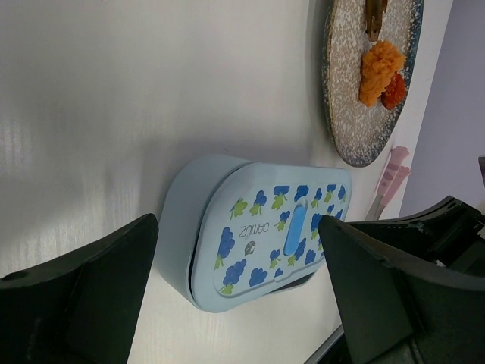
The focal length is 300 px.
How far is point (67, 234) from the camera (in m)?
0.15
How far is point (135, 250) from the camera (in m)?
0.12
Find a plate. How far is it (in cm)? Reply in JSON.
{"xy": [361, 129], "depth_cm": 38.4}
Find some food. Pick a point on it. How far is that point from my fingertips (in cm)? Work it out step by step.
Where the fingertips would meet: pixel (239, 223), depth ≈ 14.9 cm
Food: pixel (384, 60), depth ≈ 31.6 cm
Ahead = object depth − fingertip depth = 31.6 − 14.9 = 16.7 cm
Right of the fingertips ≈ 15.4 cm
Down from the fingertips ≈ -15.4 cm
Total distance = √(ahead² + right² + down²) = √(16.7² + 15.4² + (-15.4)²) = 27.4 cm
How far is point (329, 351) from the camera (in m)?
0.54
